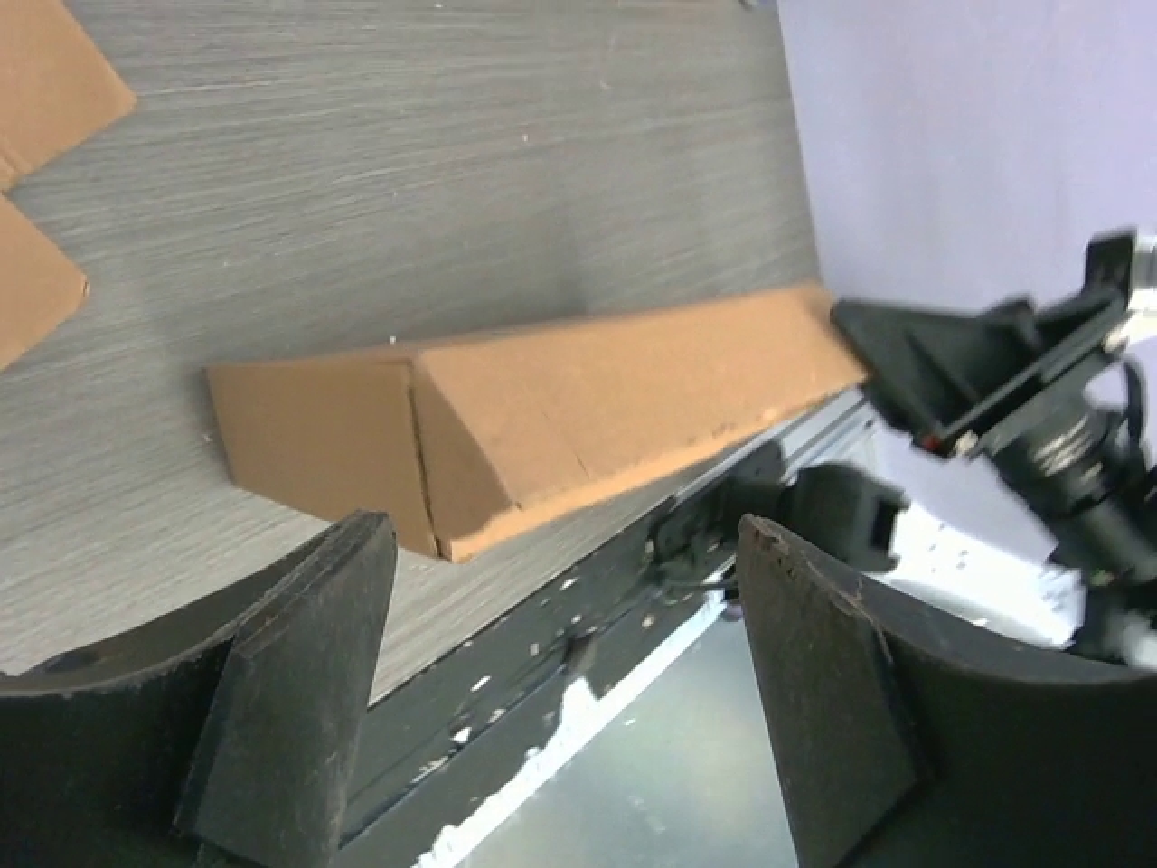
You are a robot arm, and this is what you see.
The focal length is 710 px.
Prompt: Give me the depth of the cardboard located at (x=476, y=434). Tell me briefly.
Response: The cardboard located at (x=476, y=434) sits 0.208 m from the camera.

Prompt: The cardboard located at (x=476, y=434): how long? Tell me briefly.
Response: The true length of the cardboard located at (x=476, y=434), not its pixel size, is 0.284 m.

